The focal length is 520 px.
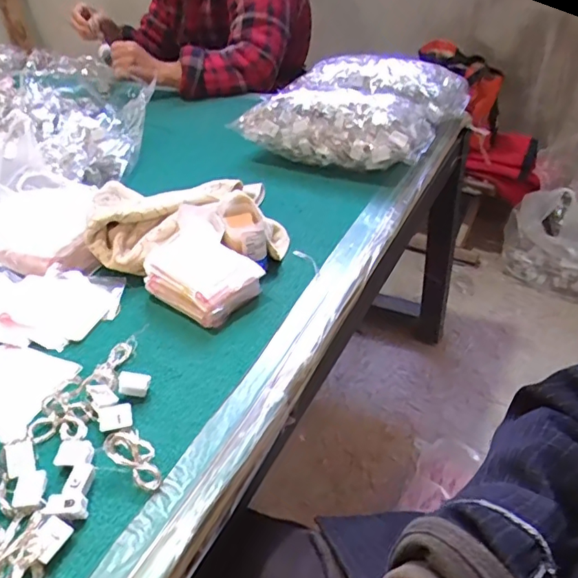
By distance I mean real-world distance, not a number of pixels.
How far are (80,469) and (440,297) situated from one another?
0.955 meters

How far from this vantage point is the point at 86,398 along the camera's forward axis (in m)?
0.473

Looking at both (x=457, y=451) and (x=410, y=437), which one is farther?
(x=410, y=437)

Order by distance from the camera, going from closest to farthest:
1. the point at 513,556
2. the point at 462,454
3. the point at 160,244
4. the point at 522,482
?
the point at 513,556 → the point at 522,482 → the point at 160,244 → the point at 462,454

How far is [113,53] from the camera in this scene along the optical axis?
1.153 m

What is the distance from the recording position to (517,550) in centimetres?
24.1

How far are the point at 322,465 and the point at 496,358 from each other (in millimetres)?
563

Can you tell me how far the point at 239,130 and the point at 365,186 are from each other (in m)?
0.240

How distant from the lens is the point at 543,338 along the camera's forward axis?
132.1 cm

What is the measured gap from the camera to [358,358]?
1.322m

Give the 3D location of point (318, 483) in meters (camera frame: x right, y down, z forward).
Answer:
(0.058, 0.378, 1.018)

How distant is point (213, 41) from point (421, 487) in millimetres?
1132

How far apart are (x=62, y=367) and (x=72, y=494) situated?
0.542 feet

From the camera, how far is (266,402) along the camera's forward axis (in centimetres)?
47.7

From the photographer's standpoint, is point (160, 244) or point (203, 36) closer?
point (160, 244)

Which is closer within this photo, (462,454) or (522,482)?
(522,482)

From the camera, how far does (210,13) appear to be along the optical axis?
1.251 metres

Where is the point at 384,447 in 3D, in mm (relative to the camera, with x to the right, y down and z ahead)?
(202, 334, 1101)

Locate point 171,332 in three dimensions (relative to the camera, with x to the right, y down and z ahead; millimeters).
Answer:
(-125, 46, 555)

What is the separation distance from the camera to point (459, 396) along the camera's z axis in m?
1.181

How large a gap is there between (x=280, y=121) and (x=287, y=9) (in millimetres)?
584

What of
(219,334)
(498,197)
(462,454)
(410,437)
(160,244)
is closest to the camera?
(219,334)

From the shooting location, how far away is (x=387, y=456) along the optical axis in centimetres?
108.7
